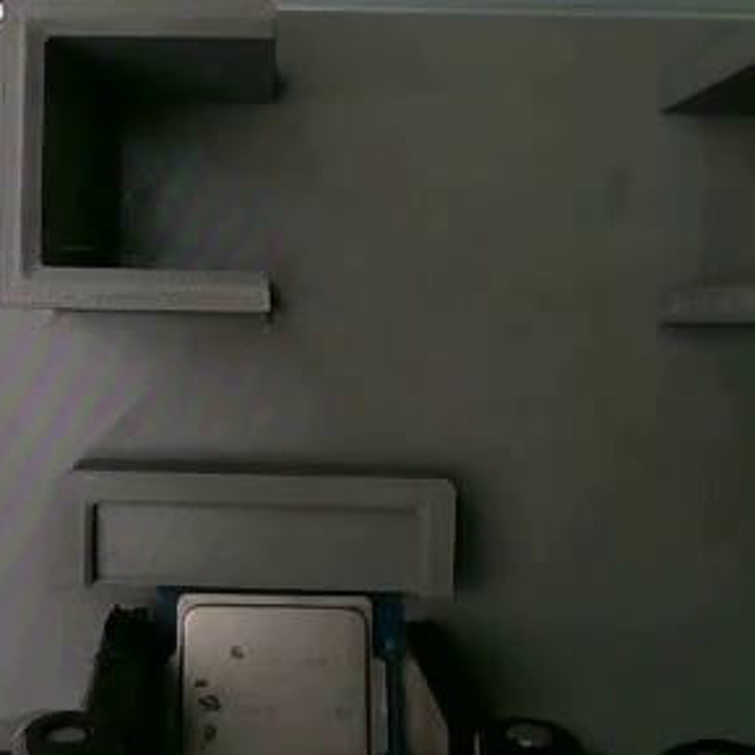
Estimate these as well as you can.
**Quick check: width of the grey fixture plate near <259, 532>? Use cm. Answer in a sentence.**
The grey fixture plate near <259, 532> is approximately 1.8 cm in width.

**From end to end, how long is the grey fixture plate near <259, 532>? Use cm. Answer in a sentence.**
The longest measurement of the grey fixture plate near <259, 532> is around 5.6 cm.

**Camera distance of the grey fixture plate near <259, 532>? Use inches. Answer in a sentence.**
Seen from the camera, the grey fixture plate near <259, 532> lies at a depth of 6.1 in.

